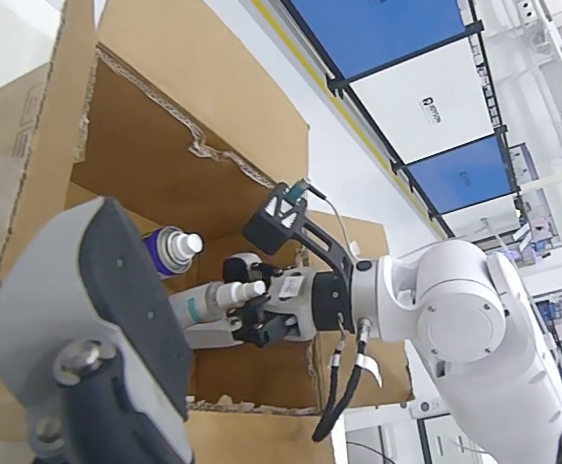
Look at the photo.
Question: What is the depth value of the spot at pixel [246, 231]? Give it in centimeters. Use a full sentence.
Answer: In camera coordinates, the spot at pixel [246, 231] has a depth of 39.6 centimeters.

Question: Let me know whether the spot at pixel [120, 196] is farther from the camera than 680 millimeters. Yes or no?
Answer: no

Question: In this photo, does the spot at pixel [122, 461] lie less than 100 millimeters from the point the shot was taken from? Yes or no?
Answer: yes

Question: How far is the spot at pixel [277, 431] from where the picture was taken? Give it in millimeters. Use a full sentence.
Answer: From where the picture was taken, the spot at pixel [277, 431] is about 400 millimeters away.

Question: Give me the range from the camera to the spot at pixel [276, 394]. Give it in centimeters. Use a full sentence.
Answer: Measured from the camera, the spot at pixel [276, 394] is 50.4 centimeters away.

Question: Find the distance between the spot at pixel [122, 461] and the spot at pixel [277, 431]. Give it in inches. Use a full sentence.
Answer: From the spot at pixel [122, 461] to the spot at pixel [277, 431] it is 13.9 inches.

